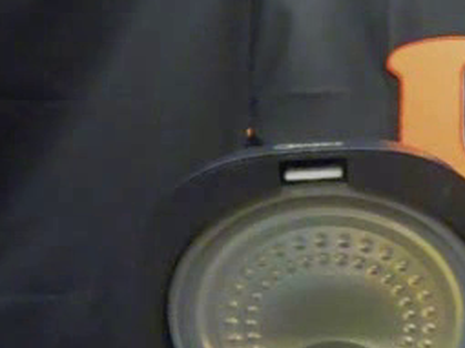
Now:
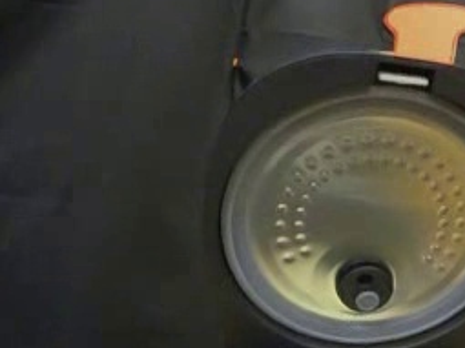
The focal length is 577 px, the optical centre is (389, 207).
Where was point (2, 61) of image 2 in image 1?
[17, 163]
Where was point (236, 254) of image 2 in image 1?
out of view
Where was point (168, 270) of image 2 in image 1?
hidden
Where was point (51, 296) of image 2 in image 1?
out of view
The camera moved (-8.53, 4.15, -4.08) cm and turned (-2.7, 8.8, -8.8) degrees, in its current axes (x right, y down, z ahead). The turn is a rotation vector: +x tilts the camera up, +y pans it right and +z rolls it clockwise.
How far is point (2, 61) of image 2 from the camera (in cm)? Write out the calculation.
In image 1: (17, 163)
Lens distortion: too large to triangulate
Estimated depth: about 69.1 cm
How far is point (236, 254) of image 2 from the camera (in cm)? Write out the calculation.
In image 1: out of view, so can't triangulate
Estimated depth: about 34.5 cm
